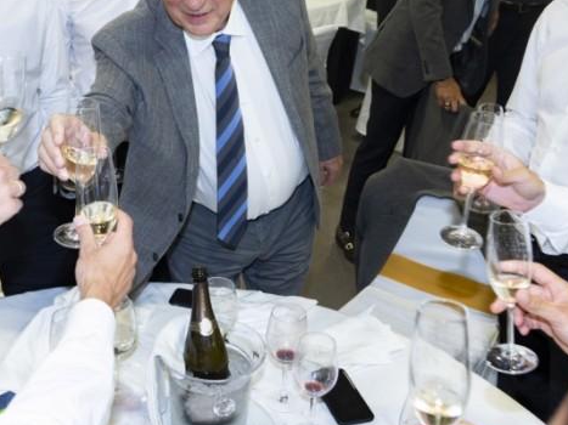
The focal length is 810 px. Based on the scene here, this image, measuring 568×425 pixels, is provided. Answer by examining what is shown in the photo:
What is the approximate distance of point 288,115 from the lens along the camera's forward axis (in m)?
2.64

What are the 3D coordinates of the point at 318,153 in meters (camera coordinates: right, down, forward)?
(0.12, -0.21, 2.90)

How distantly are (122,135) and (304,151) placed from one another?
628mm

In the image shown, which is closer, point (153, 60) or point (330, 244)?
point (153, 60)

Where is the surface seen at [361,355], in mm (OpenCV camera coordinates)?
(180, 335, 1962)

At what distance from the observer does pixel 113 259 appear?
5.16ft

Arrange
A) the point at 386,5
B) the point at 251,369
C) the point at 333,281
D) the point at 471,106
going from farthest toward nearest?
the point at 386,5, the point at 471,106, the point at 333,281, the point at 251,369

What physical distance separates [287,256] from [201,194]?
40 centimetres

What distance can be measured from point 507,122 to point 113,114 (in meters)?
1.30

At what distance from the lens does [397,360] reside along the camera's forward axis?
1977mm

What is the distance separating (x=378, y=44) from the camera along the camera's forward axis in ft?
14.9

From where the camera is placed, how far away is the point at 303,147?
2674 millimetres

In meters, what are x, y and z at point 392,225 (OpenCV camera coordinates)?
(0.38, 0.04, 2.94)

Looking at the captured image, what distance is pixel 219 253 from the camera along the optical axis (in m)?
2.72

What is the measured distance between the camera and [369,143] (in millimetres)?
4557

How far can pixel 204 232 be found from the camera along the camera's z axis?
2.71 meters

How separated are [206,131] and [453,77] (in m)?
2.37

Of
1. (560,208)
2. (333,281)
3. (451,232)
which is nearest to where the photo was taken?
(560,208)

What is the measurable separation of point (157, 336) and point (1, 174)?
1.82ft

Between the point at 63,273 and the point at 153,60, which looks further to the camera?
the point at 63,273

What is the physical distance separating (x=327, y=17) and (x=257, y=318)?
3.76 meters

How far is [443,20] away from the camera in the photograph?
4508mm

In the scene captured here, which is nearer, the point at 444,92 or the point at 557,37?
the point at 557,37
